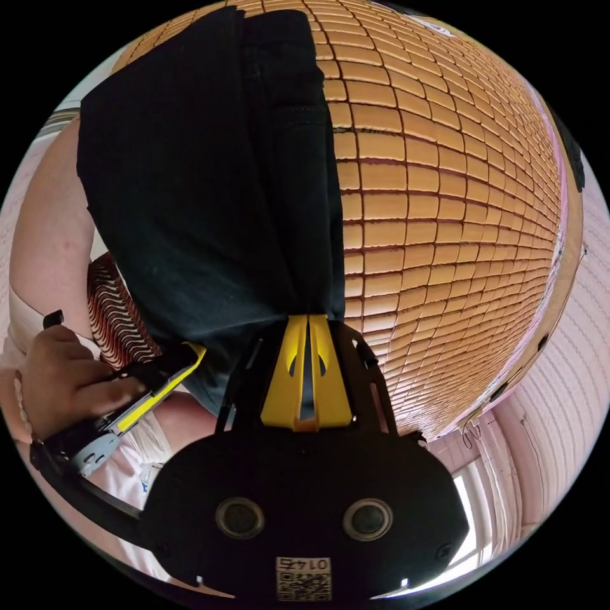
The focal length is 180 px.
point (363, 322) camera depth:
8 inches
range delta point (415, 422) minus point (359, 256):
13 inches
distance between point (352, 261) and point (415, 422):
26 inches
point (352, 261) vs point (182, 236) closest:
Point (182, 236)
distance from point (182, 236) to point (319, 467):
7 inches
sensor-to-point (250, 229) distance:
5 inches
